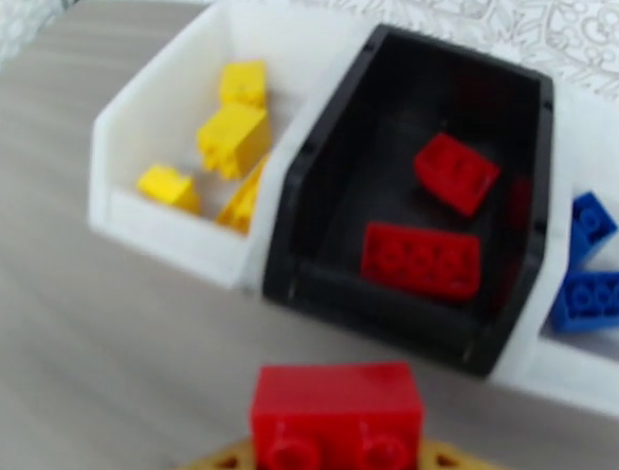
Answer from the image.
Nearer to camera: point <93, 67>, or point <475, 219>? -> point <475, 219>
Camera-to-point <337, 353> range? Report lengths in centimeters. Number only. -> 23.2
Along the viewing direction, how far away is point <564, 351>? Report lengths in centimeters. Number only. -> 17.7
